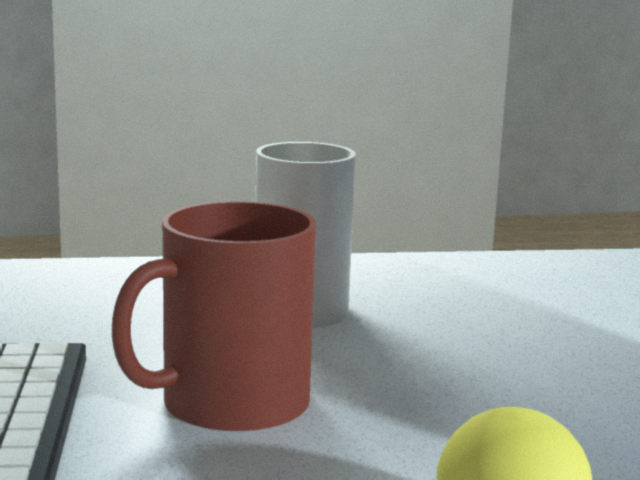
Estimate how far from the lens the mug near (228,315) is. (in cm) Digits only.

57.2

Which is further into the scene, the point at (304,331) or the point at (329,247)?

point at (329,247)

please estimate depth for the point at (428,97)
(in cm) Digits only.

208.8

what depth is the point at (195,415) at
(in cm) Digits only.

59.4

